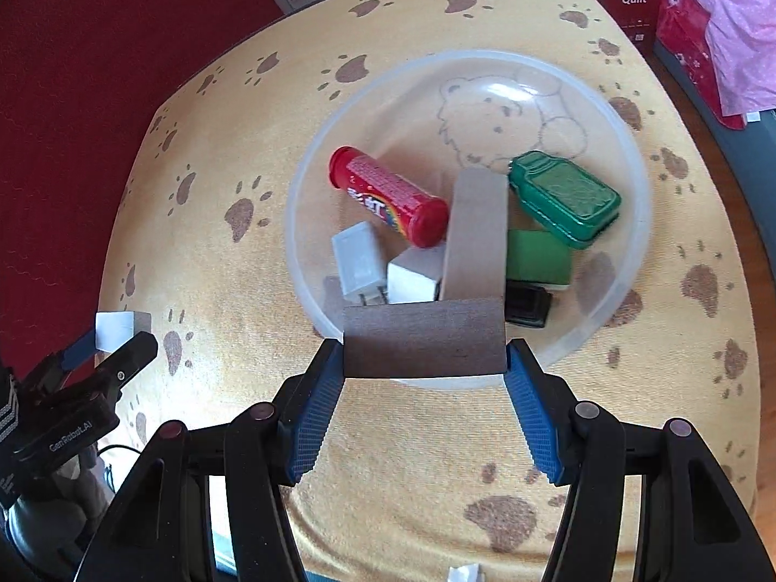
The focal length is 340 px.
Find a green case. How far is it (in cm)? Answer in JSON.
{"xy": [565, 197], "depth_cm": 16.1}
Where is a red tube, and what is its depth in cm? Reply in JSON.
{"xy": [417, 215], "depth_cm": 17.3}
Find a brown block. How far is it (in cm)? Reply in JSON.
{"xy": [453, 337], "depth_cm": 11.9}
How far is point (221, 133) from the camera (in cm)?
33.3
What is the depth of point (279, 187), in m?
0.27
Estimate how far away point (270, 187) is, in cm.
27.2
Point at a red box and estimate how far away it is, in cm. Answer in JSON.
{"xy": [634, 6], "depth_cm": 76.1}
